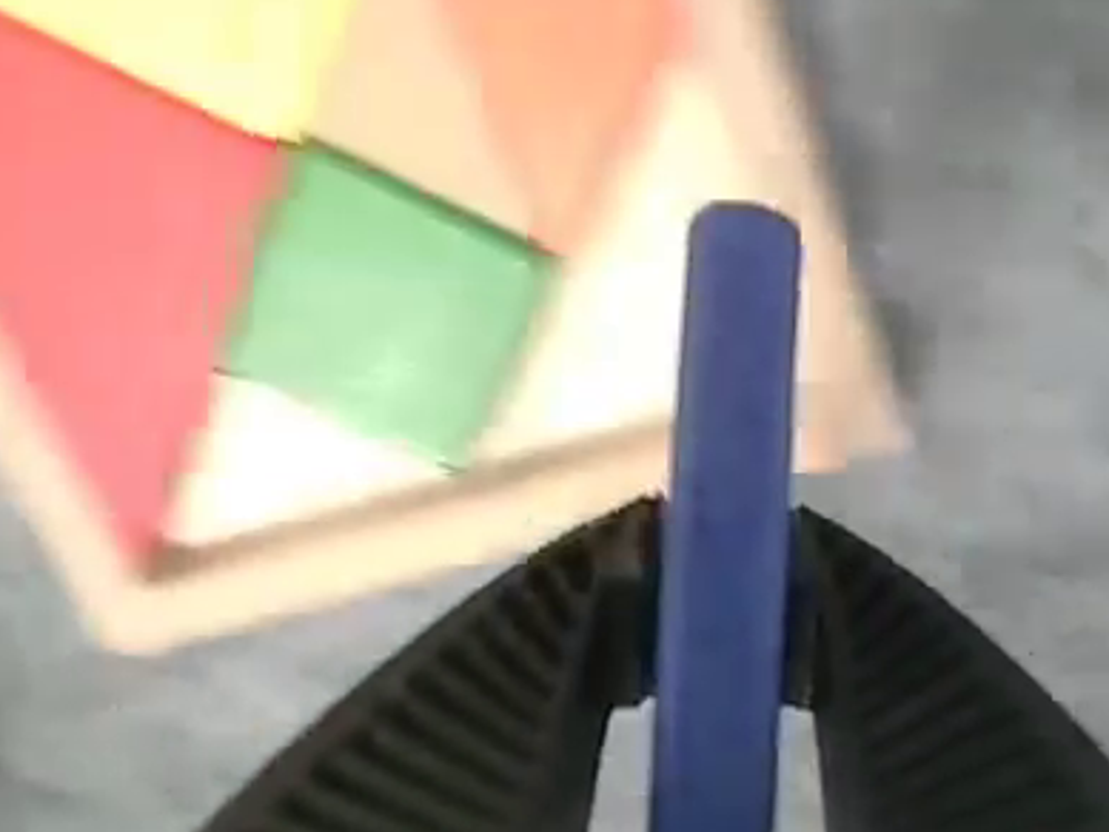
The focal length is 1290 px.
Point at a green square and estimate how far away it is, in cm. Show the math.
Pixel: (391, 306)
Edge pixels: (259, 251), (510, 366)
Span in the image = √((510 - 259)² + (366 - 251)²) = 276 px
Actual span ≈ 3.6 cm
Depth = focal length · actual span / span in the image = 1290 · 3.6 / 276 = 16.8 cm
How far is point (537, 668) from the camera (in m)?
0.101
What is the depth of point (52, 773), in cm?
21.1
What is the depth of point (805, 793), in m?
0.204
